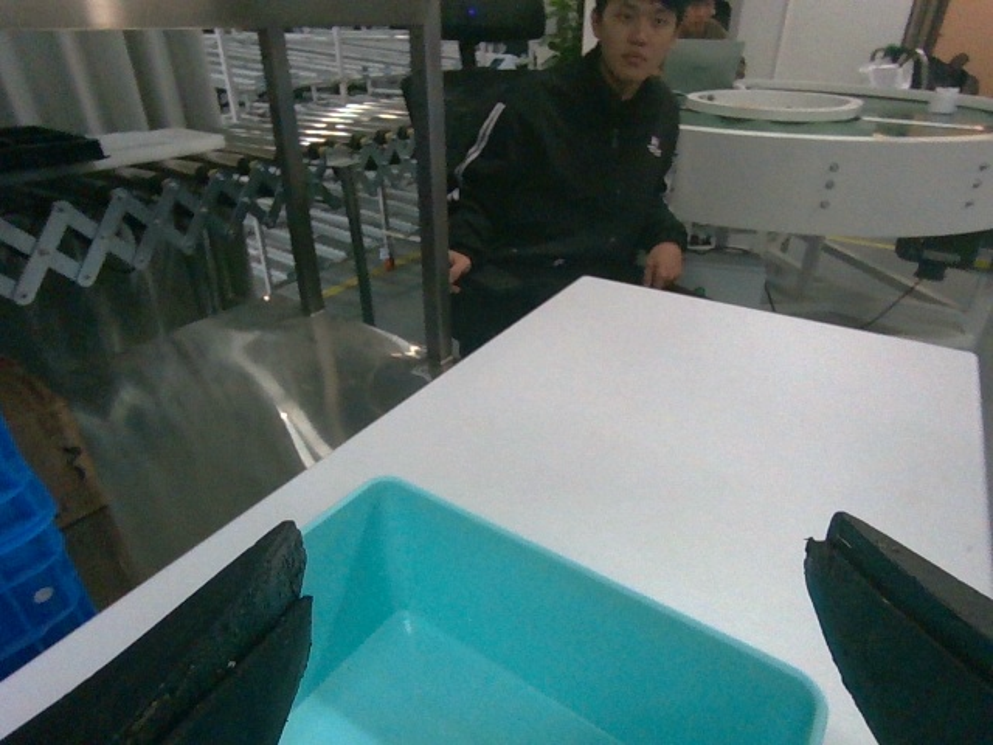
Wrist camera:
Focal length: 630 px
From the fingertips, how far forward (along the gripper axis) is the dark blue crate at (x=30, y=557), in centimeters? 21.8 cm
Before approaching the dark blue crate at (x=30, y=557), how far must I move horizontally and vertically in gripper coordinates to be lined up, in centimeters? Left: 31.7 cm, then down: 22.8 cm
